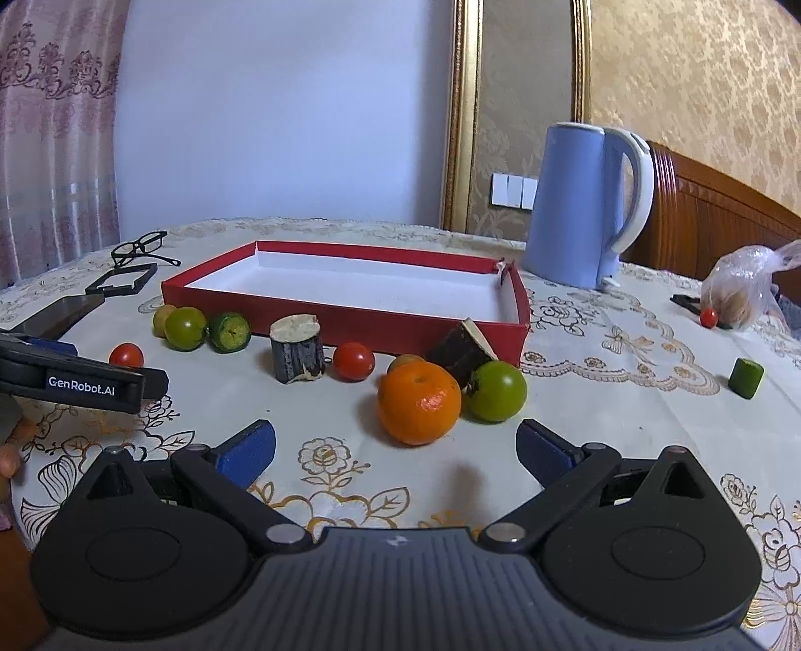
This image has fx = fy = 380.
Question: Counting the small red tomato seen at column 354, row 360 and the blue kettle, how many lie further right in the image than the blue kettle: one or none? Format: JSON
Answer: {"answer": "none"}

Question: To get the orange seen at column 418, row 396 sharp after focusing on the blue kettle, would the focus have to move closer in? Format: JSON
Answer: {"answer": "yes"}

Question: After swapping the positions of the orange seen at column 418, row 396 and the blue kettle in an editor, which side of the blue kettle is the orange seen at column 418, row 396 on, left or right? Format: JSON
Answer: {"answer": "right"}

Question: Would a camera move just long enough to touch the blue kettle be too short to touch the orange seen at column 418, row 396? Format: JSON
Answer: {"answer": "no"}

